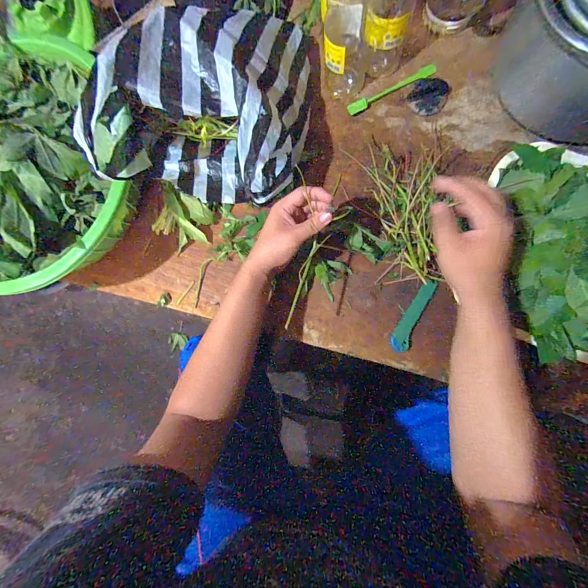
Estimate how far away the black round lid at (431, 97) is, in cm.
52.1
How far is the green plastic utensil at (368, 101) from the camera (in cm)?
53.0
